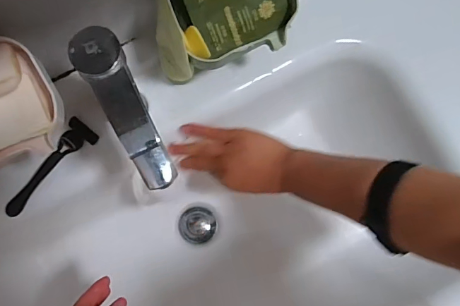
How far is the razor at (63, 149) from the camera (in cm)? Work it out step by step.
Edge pixels: (88, 126), (4, 211)
Actual size parallel to the image plane ≈ 14.3 cm
Size in the image = √((88 - 4)² + (211 - 126)²) = 120 px
Focal length ≈ 400 px
Depth = focal length × actual size / size in the image = 400 × 14.3 / 120 = 47.7 cm
